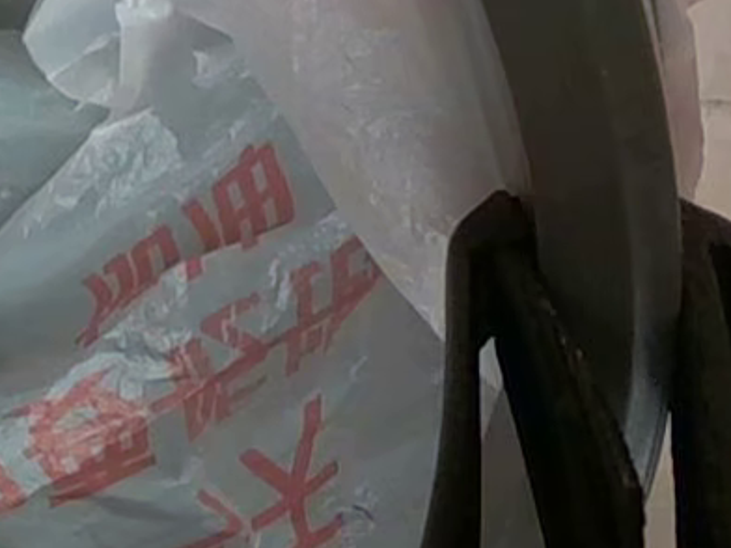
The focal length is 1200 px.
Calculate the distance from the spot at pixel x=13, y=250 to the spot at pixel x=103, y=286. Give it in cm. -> About 1.7 cm
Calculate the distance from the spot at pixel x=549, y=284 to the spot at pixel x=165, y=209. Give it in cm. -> About 9.2 cm
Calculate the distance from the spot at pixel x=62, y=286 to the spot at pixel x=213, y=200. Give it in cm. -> About 3.0 cm
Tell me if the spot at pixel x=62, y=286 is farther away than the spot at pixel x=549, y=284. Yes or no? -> Yes
